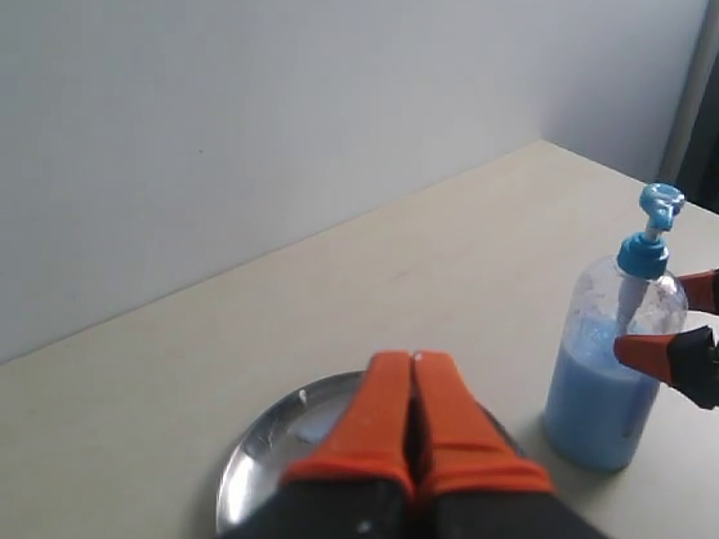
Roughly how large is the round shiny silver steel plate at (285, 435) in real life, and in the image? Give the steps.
Real size: about 16.7 cm
Edge pixels: (216, 507), (341, 373)
Apparent size = sqrt((341 - 216)^2 + (507 - 373)^2) = 183 px
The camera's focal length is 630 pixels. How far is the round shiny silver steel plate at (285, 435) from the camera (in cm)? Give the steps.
Distance = focal length * real size / apparent size = 630 * 16.7 / 183 = 57.5 cm
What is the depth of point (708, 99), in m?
1.816
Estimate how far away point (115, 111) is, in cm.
59.9
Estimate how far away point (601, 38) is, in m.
1.111
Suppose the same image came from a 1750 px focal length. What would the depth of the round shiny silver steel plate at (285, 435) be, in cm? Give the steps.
Distance = focal length * real size / apparent size = 1750 * 16.7 / 183 = 159.7 cm
